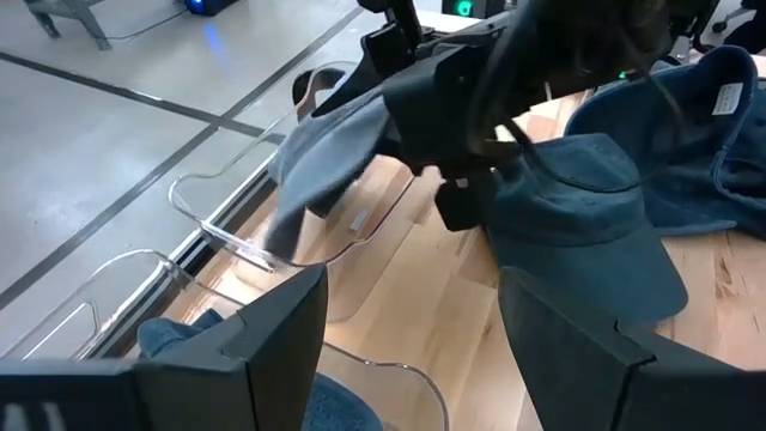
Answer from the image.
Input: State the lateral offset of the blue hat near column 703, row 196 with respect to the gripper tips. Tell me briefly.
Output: About 31.0 cm to the right, I think.
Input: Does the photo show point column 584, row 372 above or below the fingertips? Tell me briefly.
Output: In the photo, point column 584, row 372 is below the fingertips.
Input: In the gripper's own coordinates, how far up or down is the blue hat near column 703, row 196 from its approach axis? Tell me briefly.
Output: You'd move 5.6 cm down.
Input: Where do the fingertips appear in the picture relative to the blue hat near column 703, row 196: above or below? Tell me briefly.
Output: The fingertips appear below the blue hat near column 703, row 196 in the picture.
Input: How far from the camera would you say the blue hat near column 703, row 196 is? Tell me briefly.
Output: 38.7 cm or so.
